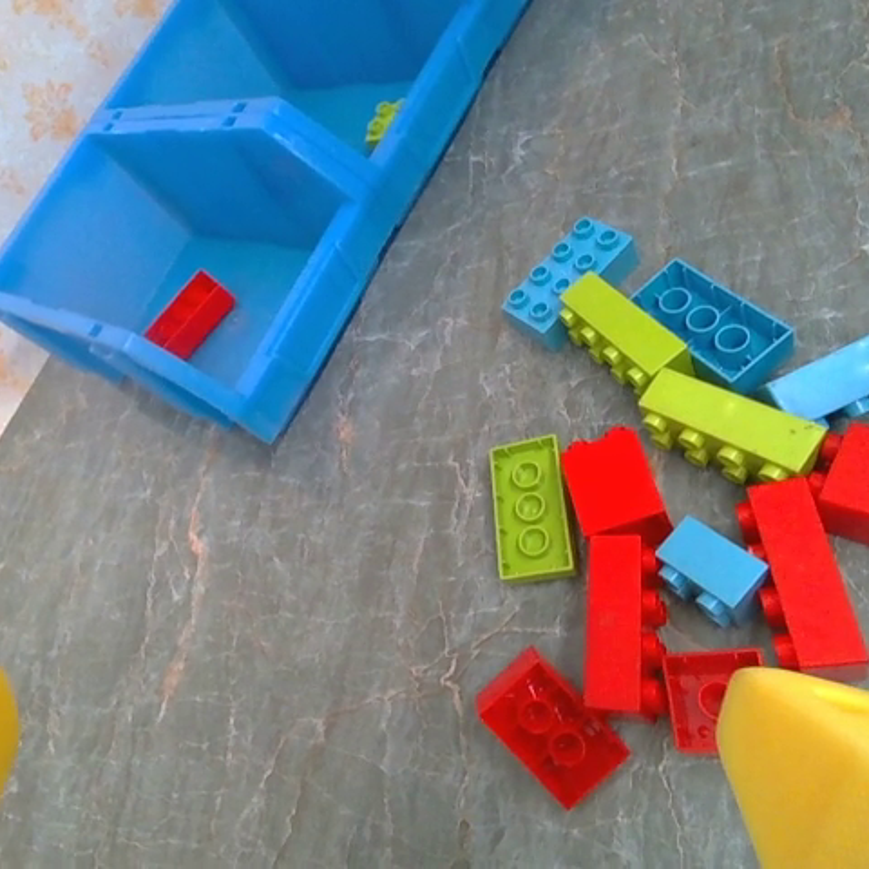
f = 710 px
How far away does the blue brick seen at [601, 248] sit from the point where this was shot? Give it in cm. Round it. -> 35 cm
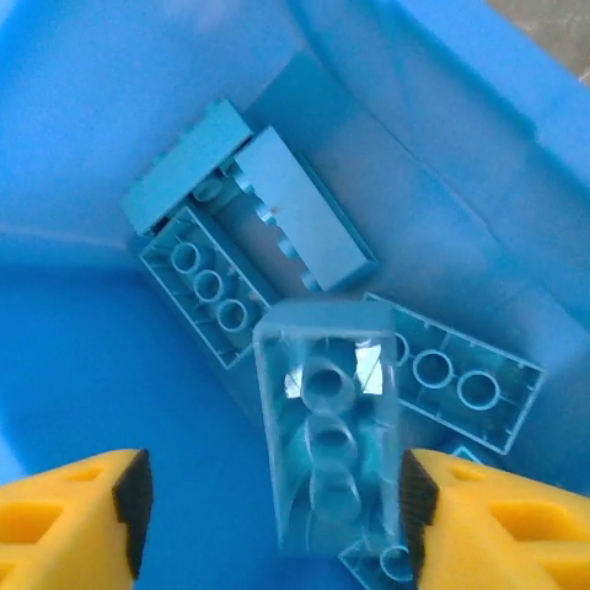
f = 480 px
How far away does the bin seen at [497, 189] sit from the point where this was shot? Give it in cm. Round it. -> 13 cm
